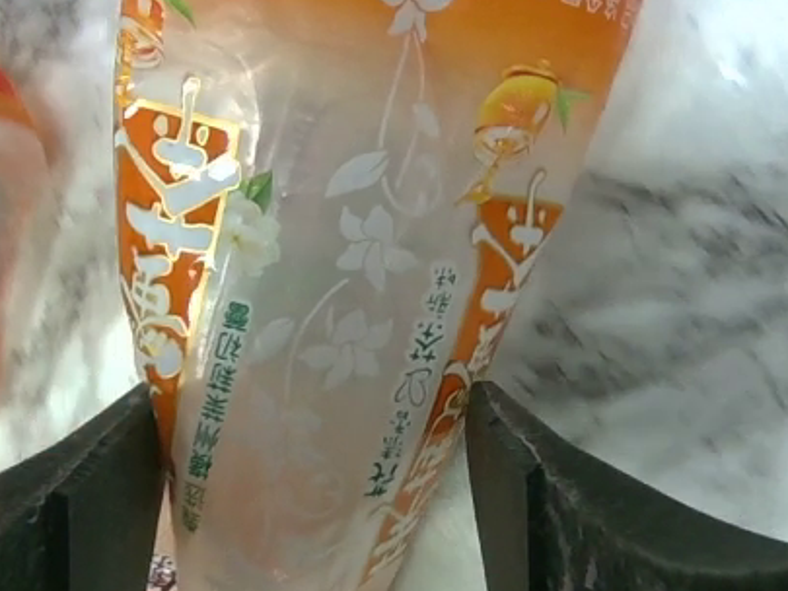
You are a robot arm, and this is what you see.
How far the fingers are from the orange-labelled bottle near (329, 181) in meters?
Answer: 0.054
